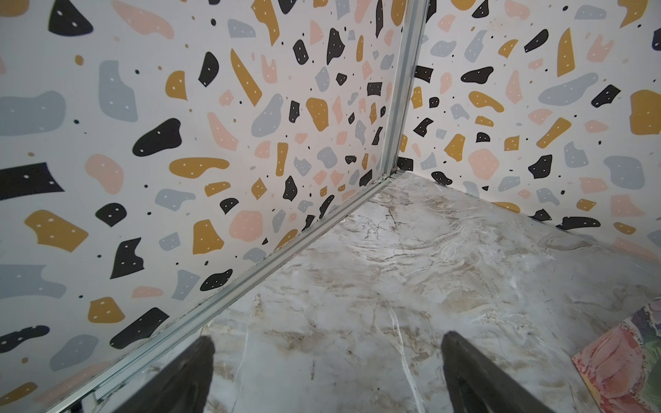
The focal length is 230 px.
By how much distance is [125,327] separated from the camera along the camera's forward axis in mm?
280

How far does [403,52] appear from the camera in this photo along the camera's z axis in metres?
0.476

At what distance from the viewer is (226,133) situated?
0.286 metres

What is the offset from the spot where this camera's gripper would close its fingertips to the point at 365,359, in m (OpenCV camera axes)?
(0.041, 0.090, 0.152)

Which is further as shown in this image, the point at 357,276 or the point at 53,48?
the point at 357,276

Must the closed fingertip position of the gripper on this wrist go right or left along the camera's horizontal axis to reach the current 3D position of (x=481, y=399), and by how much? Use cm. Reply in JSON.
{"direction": "right", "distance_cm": 4.8}

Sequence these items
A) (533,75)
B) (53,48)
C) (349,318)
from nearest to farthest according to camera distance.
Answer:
1. (53,48)
2. (349,318)
3. (533,75)

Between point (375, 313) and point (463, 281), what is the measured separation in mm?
141

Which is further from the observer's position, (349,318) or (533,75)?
(533,75)

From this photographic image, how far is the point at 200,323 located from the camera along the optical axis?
28.1cm

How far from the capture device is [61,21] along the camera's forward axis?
0.551ft

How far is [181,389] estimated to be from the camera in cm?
7.3

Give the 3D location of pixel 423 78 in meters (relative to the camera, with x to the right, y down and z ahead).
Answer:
(0.210, -0.281, 0.499)

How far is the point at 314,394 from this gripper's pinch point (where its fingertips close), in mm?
168

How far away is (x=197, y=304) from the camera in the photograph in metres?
0.348

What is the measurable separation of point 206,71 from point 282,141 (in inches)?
5.08

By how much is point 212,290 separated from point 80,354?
0.480 ft

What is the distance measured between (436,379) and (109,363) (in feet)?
1.241

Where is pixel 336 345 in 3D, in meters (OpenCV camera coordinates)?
(0.011, 0.133, 0.257)

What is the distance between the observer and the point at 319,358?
0.246m

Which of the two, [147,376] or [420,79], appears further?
[420,79]

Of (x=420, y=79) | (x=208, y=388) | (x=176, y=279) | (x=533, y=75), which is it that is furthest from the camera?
(x=420, y=79)

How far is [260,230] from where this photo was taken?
0.388 m

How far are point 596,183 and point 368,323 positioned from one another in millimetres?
460

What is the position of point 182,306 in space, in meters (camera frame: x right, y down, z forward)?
(-0.205, 0.118, 0.329)

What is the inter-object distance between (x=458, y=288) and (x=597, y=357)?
12.9cm

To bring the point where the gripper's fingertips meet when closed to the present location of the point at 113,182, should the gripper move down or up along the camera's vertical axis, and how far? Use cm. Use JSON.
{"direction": "up", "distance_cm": 8.3}
